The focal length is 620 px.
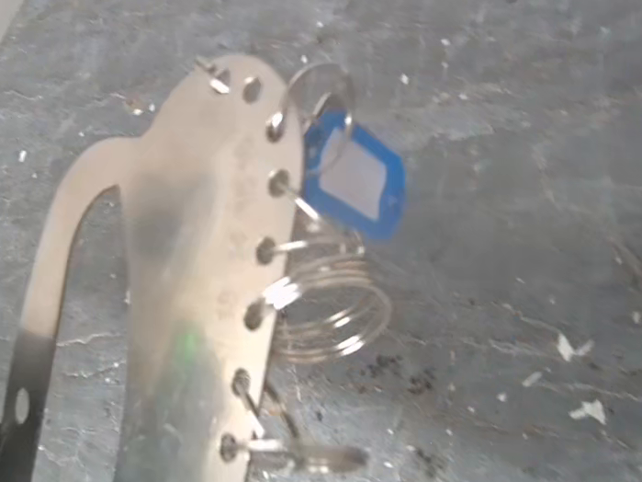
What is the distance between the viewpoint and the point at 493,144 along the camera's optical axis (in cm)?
31.5

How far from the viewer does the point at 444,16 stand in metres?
0.36

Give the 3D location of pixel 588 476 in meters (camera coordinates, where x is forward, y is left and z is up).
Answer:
(0.242, -0.095, -0.081)

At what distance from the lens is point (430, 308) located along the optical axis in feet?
0.96

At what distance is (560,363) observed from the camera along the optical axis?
10.31 inches

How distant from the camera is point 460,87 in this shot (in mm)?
335

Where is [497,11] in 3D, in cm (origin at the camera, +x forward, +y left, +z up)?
(34.5, -8.7, 11.0)

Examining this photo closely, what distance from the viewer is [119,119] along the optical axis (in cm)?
45.6

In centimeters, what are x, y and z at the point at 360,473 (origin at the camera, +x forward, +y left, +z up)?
(27.5, -1.5, -9.6)

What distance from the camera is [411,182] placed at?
32.5cm

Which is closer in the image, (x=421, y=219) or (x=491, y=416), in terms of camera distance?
(x=491, y=416)

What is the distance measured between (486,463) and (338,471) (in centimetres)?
6.3

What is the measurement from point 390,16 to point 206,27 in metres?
0.15

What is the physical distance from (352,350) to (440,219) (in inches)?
2.85

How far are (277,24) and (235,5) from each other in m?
0.05

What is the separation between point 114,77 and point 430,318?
12.83 inches

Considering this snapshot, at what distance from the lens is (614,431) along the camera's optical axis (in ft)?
0.80

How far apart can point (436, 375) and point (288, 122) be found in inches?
7.46

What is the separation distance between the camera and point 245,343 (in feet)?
0.34
